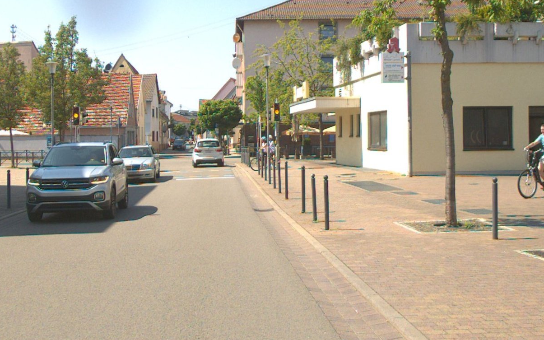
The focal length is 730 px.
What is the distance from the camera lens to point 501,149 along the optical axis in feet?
89.5

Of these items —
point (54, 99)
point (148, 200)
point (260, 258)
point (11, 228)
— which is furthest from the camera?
point (54, 99)

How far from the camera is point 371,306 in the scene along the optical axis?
7204 mm

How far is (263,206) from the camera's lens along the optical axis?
61.7 feet

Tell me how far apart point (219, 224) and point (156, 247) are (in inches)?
140

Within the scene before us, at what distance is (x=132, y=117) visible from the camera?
6822 centimetres

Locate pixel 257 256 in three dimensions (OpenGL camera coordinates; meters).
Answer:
(-0.21, -1.13, -10.06)

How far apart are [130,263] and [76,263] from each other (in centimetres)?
68

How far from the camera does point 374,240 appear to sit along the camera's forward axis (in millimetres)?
11369

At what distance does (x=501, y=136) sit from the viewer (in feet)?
89.7

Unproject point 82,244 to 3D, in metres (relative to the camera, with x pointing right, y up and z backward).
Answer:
(-2.95, -1.10, -11.28)

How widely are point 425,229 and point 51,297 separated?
7209mm

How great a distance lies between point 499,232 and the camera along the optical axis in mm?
11264

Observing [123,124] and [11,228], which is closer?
[11,228]

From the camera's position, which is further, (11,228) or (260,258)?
(11,228)

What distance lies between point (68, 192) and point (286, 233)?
14.5 feet

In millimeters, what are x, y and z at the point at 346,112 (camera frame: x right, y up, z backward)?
(3689, 2699, -36144)

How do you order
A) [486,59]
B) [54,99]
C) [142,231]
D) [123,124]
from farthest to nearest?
[123,124], [54,99], [486,59], [142,231]

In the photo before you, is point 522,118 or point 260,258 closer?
point 260,258

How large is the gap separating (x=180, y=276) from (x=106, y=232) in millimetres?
4655

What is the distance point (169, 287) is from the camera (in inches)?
304

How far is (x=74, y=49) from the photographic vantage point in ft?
125

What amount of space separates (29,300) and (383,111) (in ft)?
79.4
